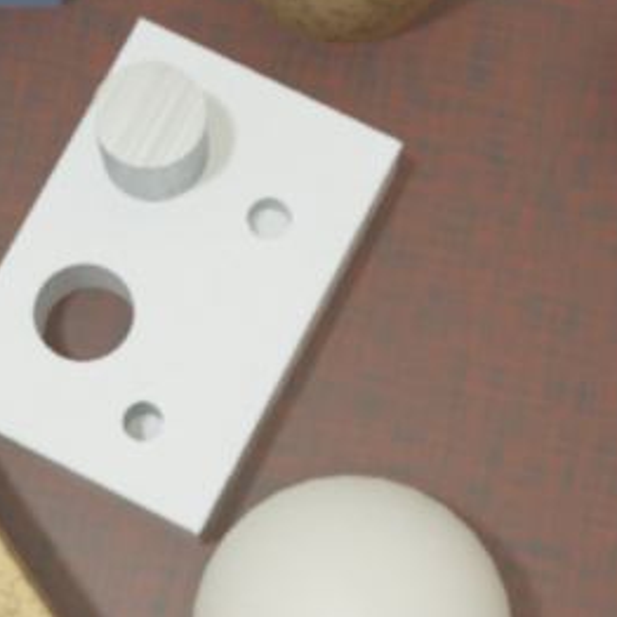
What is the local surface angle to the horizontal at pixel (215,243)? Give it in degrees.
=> 0
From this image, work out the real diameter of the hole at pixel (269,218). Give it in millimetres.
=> 9
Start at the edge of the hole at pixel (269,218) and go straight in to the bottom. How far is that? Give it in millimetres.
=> 8
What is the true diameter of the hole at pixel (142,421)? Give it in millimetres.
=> 8
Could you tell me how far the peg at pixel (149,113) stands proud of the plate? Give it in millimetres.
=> 20
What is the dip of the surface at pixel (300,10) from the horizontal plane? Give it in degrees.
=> 86
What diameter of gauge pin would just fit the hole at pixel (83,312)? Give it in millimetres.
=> 20
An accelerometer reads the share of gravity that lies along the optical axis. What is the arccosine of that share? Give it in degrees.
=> 15
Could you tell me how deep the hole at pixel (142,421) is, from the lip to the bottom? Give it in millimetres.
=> 13
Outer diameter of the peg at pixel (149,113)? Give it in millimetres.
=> 21
